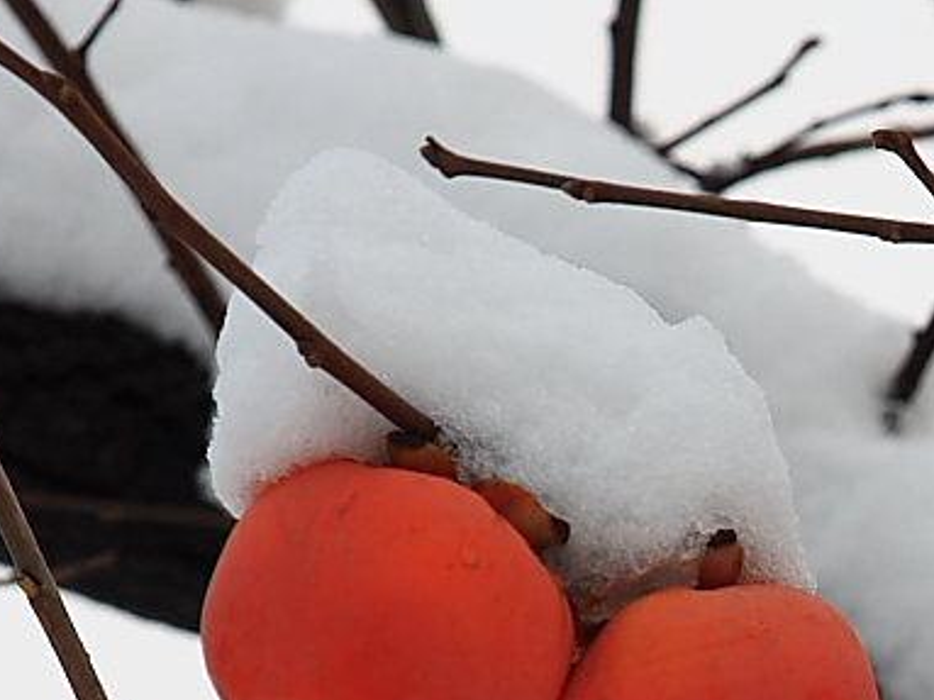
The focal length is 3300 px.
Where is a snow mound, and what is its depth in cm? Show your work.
Position in the image: (501, 376)
Edges: (257, 262), (791, 508)
Size in pixels = √((791 − 257)² + (508 − 262)²) = 588 px
Actual size ≈ 11.1 cm
Distance = focal length × actual size / size in pixels = 3300 × 11.1 / 588 = 62.3 cm
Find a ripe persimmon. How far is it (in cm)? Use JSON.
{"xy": [381, 635], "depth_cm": 57.7}
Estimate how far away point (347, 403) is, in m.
0.616
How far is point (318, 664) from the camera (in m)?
0.584
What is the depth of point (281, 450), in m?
0.616
